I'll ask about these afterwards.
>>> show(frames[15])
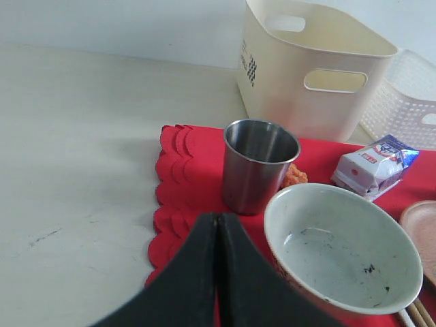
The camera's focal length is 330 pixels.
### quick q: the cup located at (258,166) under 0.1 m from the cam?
No.

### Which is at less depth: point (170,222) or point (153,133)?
Point (170,222).

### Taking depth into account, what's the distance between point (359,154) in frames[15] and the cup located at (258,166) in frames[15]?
0.150 m.

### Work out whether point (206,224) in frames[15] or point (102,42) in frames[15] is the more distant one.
Point (102,42) in frames[15].

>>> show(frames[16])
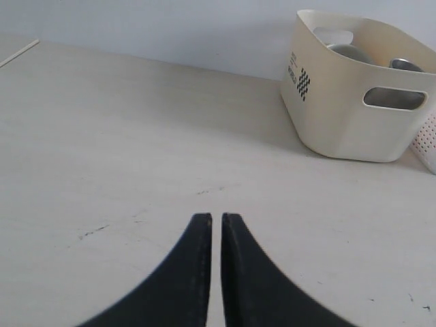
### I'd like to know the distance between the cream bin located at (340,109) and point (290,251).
0.192 m.

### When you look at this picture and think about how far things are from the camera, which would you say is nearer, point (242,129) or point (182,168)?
Point (182,168).

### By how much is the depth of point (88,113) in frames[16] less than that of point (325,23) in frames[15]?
0.119 m.

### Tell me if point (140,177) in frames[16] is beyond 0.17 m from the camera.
Yes.

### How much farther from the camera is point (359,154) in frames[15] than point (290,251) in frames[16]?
0.052 m.

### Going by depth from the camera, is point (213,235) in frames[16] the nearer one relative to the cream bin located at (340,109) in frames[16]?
Yes.

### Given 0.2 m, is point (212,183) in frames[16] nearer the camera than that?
No.

